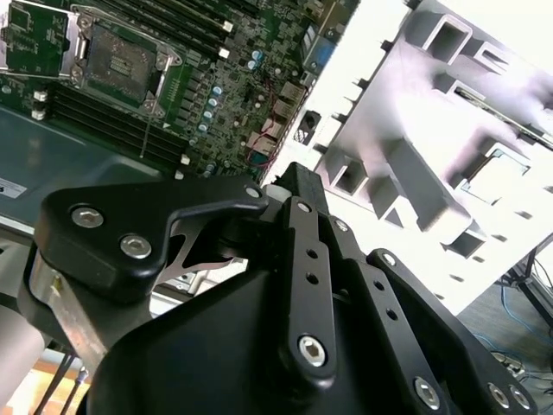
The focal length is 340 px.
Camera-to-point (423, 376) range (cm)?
6.8
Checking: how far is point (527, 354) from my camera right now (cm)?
180.3
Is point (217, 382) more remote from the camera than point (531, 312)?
nope
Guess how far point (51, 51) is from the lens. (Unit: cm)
31.7
